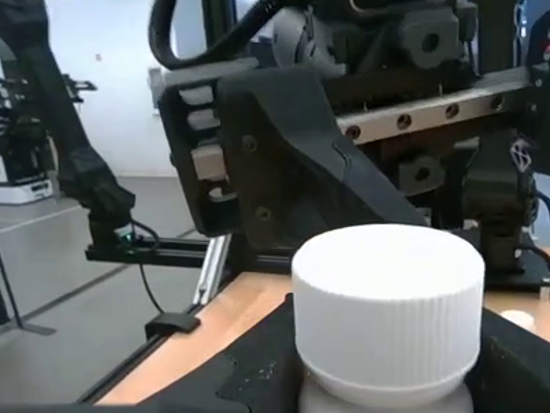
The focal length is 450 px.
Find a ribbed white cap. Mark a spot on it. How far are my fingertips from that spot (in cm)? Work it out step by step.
Where the fingertips would meet: at (383, 309), depth ≈ 10.9 cm
Ribbed white cap: at (387, 278), depth ≈ 7.2 cm
Forward = object depth − fingertip depth = 7.2 − 10.9 = -3.7 cm
Right of the fingertips ≈ -0.3 cm
Down from the fingertips ≈ -1.1 cm
Total distance = √(forward² + right² + down²) = √((-3.7)² + (-0.3)² + (-1.1)²) = 3.9 cm
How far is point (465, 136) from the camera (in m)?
0.184
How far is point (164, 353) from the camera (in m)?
0.458
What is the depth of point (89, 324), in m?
2.162
